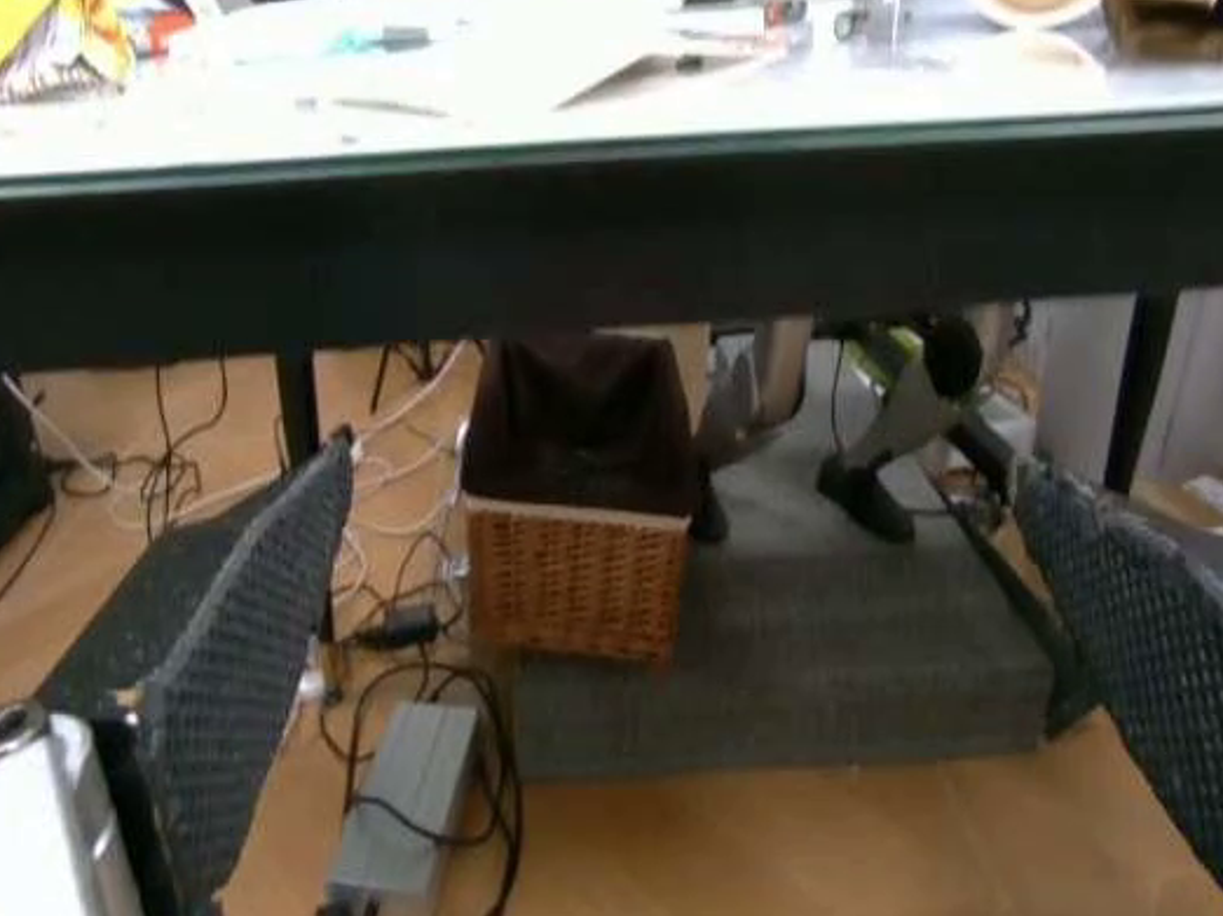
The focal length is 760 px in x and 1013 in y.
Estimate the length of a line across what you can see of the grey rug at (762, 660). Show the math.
Actual size ~ 70.9 cm
Edge pixels: (596, 776), (954, 527)
Apparent size = sqrt((954 - 596)**2 + (776 - 527)**2) = 436 px
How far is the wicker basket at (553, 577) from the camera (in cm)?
104.4
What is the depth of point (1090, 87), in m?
0.236
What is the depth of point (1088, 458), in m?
1.541
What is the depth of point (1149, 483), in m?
1.218
